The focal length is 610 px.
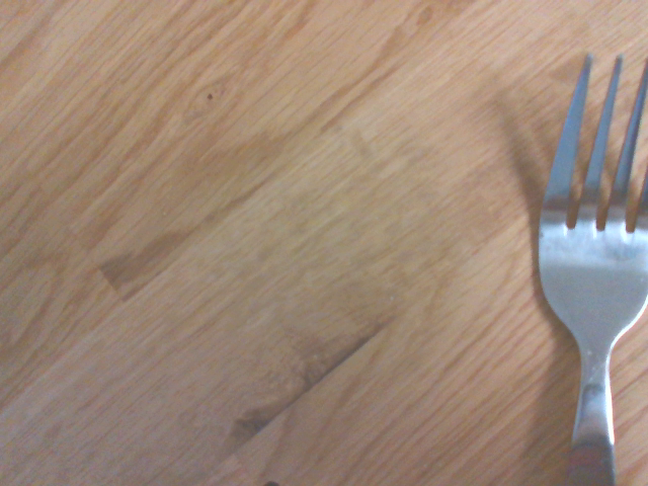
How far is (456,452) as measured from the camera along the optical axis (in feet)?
0.48

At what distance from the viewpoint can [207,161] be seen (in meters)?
0.16

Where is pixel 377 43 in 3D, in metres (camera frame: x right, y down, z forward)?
(0.013, -0.051, 0.160)

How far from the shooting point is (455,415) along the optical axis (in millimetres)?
148

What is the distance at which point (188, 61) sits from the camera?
0.551 ft

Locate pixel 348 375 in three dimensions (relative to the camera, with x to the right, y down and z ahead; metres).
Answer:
(0.006, 0.034, 0.153)

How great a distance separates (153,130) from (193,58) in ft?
0.07

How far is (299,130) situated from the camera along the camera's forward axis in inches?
6.34

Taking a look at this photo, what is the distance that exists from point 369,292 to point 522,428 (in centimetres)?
4.8

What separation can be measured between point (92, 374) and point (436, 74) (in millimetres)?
119

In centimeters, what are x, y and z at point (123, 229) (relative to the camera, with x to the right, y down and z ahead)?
(-5.5, -0.2, 16.6)

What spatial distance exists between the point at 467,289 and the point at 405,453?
0.139ft

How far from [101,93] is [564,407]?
14.4cm

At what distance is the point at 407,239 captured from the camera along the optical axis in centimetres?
15.4

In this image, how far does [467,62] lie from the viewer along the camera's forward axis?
0.511 ft

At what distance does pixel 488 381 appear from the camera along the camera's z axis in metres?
0.15

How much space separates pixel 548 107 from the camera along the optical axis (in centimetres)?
15.1

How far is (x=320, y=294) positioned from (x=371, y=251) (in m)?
0.02
